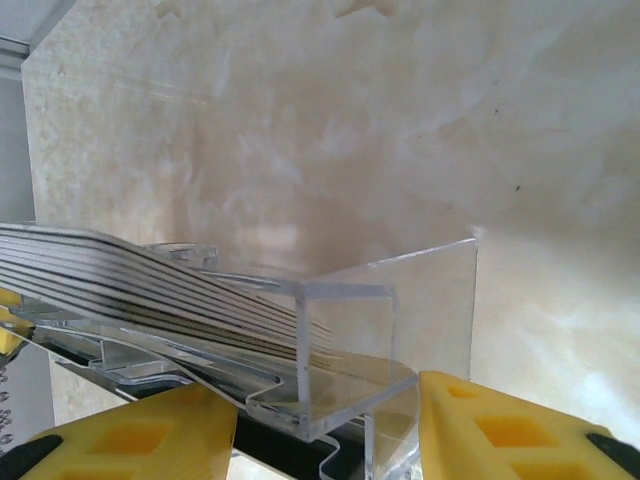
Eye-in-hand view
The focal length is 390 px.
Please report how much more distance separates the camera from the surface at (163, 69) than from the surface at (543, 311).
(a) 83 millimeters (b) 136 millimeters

(b) 136 millimeters

